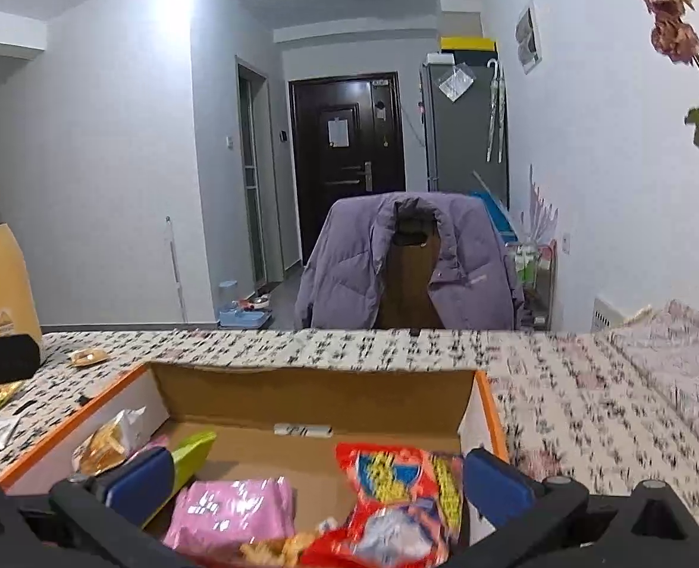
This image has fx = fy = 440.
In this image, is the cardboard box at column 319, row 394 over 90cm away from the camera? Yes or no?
no

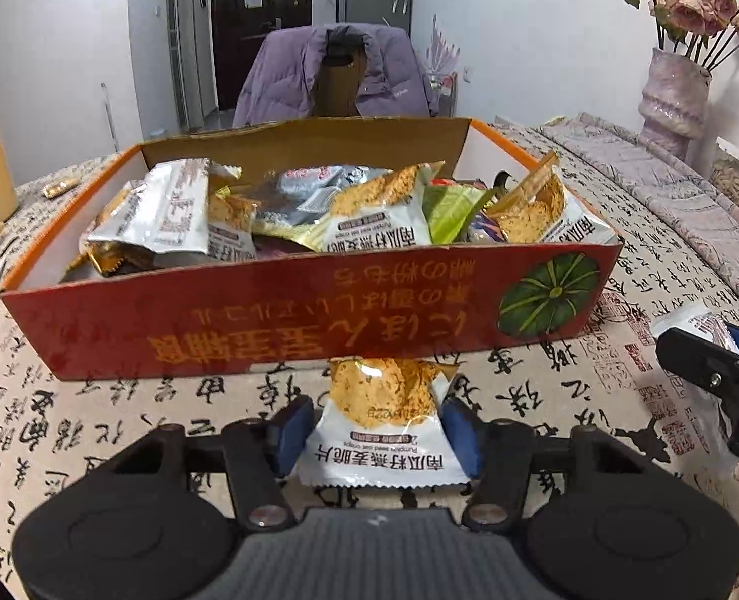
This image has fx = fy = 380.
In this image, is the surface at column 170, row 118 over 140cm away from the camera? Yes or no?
yes

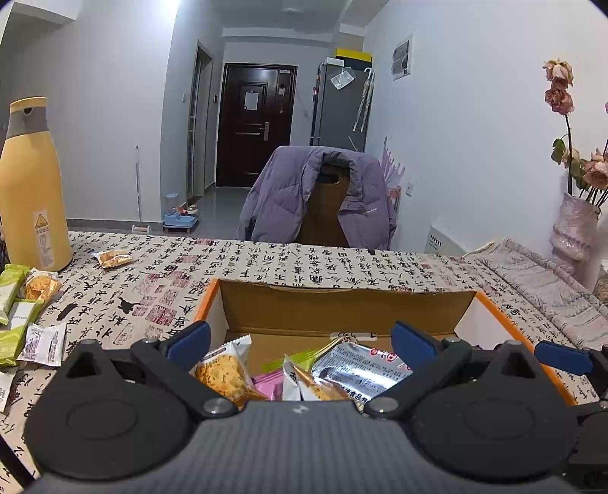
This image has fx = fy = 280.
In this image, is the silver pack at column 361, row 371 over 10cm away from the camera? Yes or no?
yes

